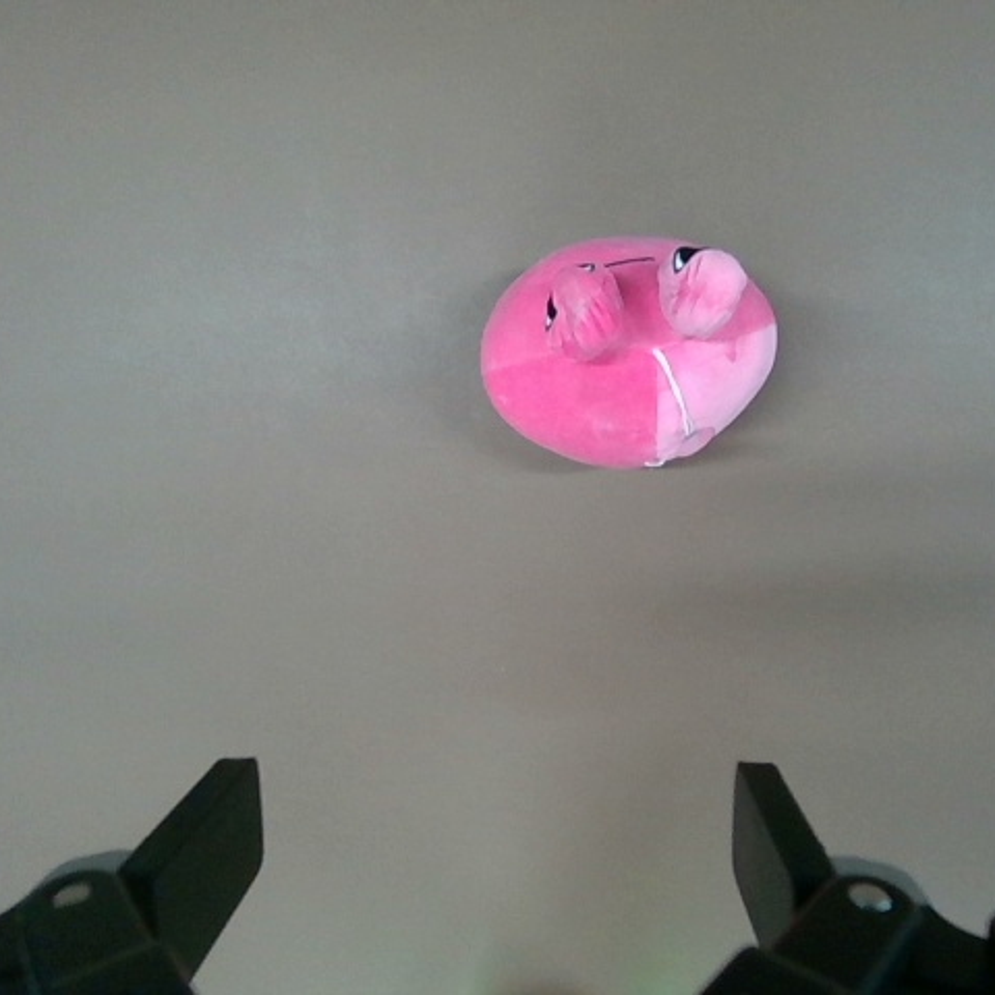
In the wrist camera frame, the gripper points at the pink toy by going up.
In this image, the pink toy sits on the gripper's right.
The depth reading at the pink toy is 45.9 cm.
